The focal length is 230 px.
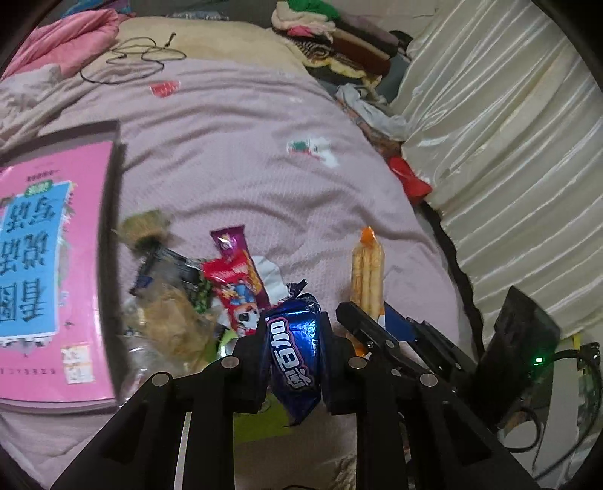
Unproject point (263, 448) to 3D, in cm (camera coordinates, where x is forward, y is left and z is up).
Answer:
(14.8, 2.9, -16.3)

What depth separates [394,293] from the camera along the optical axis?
0.287 m

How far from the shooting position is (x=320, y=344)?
0.097 meters

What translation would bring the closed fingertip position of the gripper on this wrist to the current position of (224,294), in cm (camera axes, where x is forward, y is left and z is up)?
(3.4, 5.3, 0.8)

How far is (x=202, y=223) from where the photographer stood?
0.686 ft

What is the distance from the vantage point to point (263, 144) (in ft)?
0.995

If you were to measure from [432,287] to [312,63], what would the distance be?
4.920 ft

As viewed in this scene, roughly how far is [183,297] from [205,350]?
0.143 ft

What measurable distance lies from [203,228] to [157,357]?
0.125m

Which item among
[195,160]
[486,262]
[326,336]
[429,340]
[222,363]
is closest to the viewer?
[222,363]

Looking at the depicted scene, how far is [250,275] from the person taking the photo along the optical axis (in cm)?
18.6

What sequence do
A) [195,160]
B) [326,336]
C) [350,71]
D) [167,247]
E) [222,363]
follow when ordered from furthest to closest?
[350,71] > [195,160] > [167,247] > [326,336] > [222,363]

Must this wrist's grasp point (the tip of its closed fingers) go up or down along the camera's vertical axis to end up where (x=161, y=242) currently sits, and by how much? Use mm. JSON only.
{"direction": "up", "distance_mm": 48}

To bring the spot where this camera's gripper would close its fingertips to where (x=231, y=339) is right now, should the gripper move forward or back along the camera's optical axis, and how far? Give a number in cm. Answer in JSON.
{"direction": "forward", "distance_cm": 4.0}

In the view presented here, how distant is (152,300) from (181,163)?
0.582 ft

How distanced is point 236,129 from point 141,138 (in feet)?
0.460

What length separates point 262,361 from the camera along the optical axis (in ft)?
0.273

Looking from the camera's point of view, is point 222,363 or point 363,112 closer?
point 222,363

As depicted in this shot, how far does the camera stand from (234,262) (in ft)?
0.573

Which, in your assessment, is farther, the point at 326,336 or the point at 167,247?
the point at 167,247

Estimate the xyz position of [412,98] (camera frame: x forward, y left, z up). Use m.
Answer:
(1.285, -0.869, 1.200)

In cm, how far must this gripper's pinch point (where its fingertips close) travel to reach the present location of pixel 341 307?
5.0

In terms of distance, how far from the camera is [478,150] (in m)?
0.929

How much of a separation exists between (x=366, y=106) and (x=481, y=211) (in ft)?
3.014

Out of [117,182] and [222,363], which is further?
[117,182]

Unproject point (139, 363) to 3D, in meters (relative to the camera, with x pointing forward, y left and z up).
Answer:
(0.140, 0.125, -0.084)

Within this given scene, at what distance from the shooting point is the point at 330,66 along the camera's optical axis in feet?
3.712
